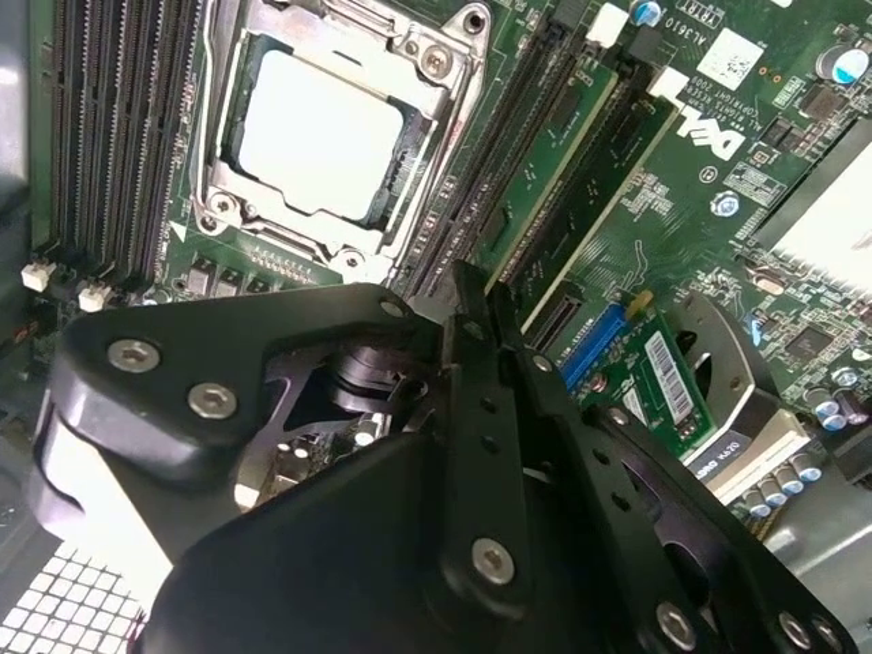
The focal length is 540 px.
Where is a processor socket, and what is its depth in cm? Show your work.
Location: (344, 108)
Opposite edges: (202, 117), (455, 147)
Span in the image = √((455 − 202)² + (147 − 117)²) = 255 px
Physical span ≈ 7.8 cm
Depth = focal length × physical span / span in the image = 540 × 7.8 / 255 = 16.5 cm
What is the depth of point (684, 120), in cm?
15.5
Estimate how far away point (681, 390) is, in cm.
14.2
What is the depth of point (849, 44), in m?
0.141
